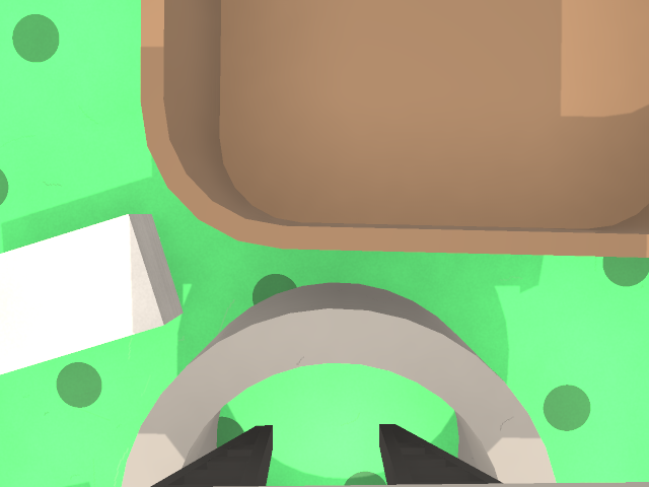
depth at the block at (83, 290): 153 millimetres.
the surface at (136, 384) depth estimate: 174 millimetres.
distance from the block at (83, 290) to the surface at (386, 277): 88 millimetres.
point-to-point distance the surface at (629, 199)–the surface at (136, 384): 161 millimetres.
